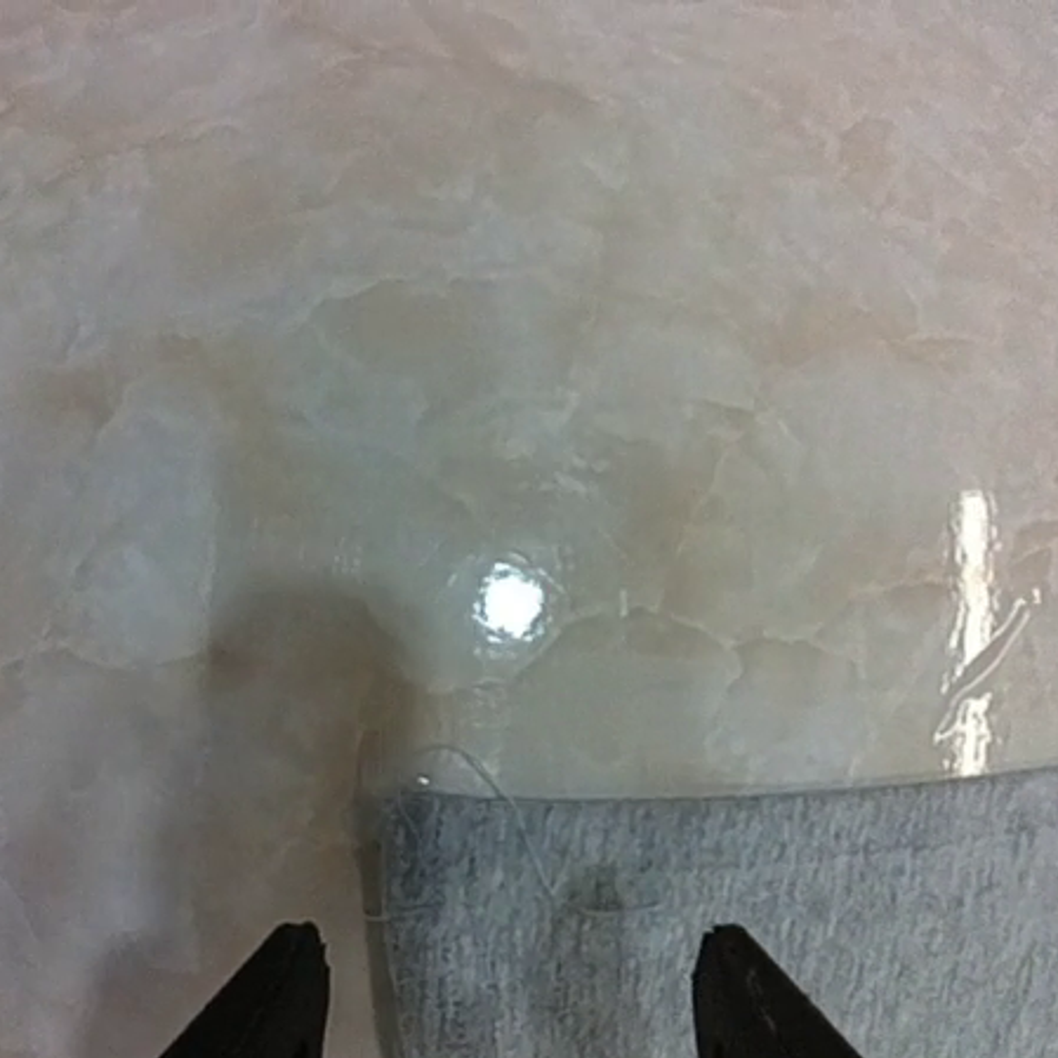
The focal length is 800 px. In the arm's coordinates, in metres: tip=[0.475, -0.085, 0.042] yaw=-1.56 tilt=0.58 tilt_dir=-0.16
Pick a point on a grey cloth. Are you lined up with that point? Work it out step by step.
Grey cloth: pixel (1035, 948)
Spot straight below the gripper: (485, 884)
Gap right in the image ≈ 0.127 m
Gap up in the image ≈ -0.031 m
Image right, in the arm's axes = (cos(yaw), sin(yaw)) = (cos(-1.56), sin(-1.56)) = (0.011, -1.000)
Image up, in the arm's axes = (-sin(yaw), cos(yaw)) = (1.000, 0.011)
Move = gap right × image right + gap up × image up = 0.127 × (0.011, -1.000) + (-0.031) × (1.000, 0.011) = (-0.030, -0.127) m
Target = tip + move = (0.475, -0.085) + (-0.030, -0.127) = (0.445, -0.212) m
Distance to move = √((-0.030)² + (-0.127)²) = 0.130 m
Lined up (within 0.02 m)? 0.130 ≥ 0.02, so no
